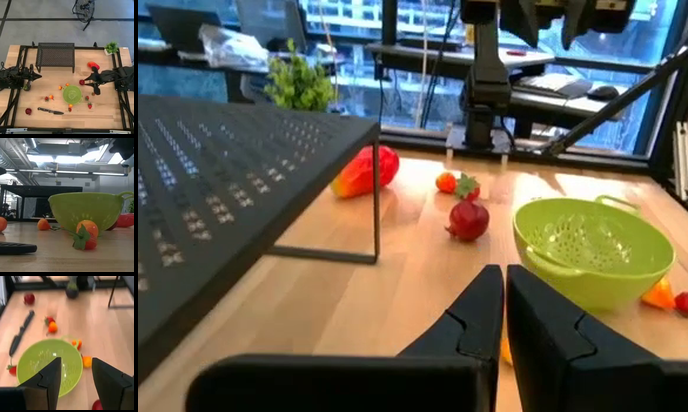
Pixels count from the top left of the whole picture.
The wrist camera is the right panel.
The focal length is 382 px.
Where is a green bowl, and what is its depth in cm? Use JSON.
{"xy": [593, 245], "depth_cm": 39.7}
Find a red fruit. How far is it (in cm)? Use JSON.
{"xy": [467, 220], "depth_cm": 44.8}
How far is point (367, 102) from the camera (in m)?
3.368
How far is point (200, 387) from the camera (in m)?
0.036
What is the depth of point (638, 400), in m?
0.039
